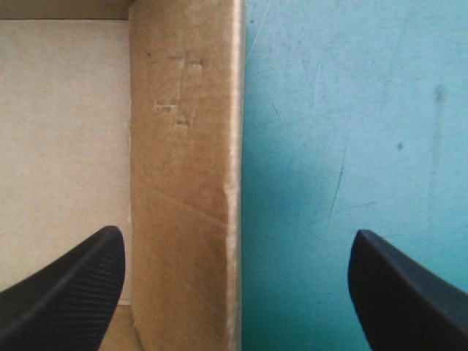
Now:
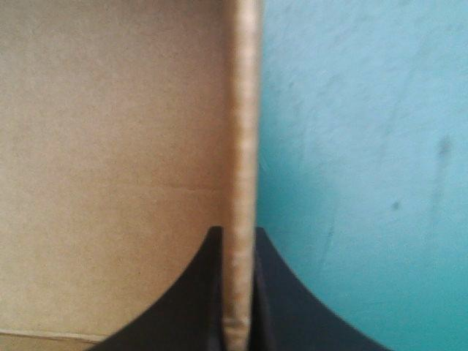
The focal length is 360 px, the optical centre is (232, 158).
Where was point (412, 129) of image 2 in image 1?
[410, 76]
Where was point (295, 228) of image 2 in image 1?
[309, 171]
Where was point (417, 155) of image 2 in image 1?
[415, 100]
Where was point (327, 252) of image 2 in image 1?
[339, 192]
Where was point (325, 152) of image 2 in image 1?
[333, 100]
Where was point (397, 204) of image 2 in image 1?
[401, 145]
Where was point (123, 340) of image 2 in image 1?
on the gripper
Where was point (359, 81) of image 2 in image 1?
[360, 37]
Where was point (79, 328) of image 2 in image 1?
hidden
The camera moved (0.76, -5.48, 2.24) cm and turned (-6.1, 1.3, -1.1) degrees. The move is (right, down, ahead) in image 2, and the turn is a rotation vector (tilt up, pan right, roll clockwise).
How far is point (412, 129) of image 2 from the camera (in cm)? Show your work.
Same point in image 1: (410, 76)
Lens distortion: small
Corrected for the turn = (410, 76) rotated by (6.1, -1.3, 1.1) degrees = (407, 39)
Shift in y = 39 - 129 = -90 px
Pixels from centre = 39 - 158 = -119 px
Depth = (focal length · move down - pixels from centre · move ahead) / shift = (360 · (-5.48) - (-119) · 2.24) / (-90) = (-1972.8 - (-266.56)) / (-90) = -1706.24 / (-90) = 19.0 cm
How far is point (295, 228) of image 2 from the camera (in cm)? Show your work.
Same point in image 1: (309, 171)
Lens distortion: small
Corrected for the turn = (309, 171) rotated by (6.1, -1.3, 1.1) degrees = (301, 134)
Shift in y = 134 - 228 = -94 px
Pixels from centre = 134 - 158 = -24 px
Depth = (focal length · move down - pixels from centre · move ahead) / shift = (360 · (-5.48) - (-24) · 2.24) / (-94) = (-1972.8 - (-53.76)) / (-94) = -1919.04 / (-94) = 20.4 cm
